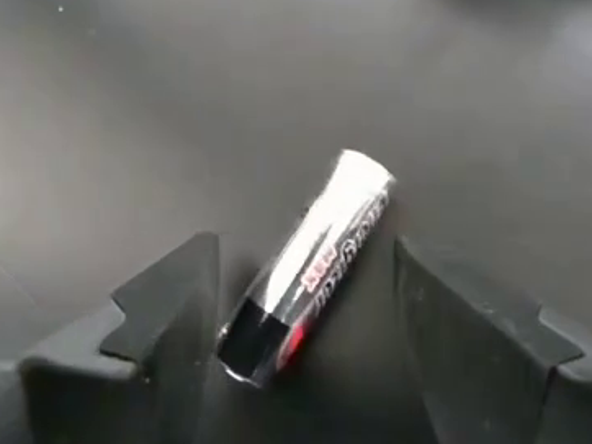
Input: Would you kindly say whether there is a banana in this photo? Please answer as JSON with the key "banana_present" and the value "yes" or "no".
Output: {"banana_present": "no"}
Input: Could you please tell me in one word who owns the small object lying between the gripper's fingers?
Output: Unknown
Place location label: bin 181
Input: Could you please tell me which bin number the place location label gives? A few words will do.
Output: Bin 181
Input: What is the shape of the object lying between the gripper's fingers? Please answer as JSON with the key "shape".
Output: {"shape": "cylinder"}
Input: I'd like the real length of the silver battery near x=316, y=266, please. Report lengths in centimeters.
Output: 5.1 cm
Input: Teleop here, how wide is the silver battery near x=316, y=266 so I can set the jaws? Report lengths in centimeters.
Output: 1.3 cm
